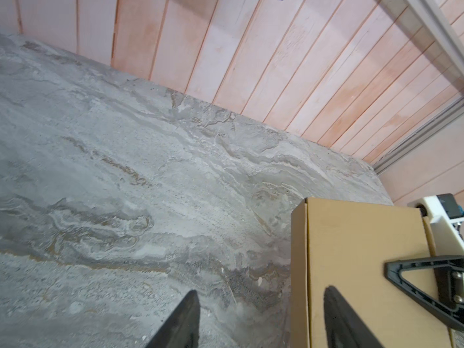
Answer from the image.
* **forward gripper travel left to the box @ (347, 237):** 0.116 metres
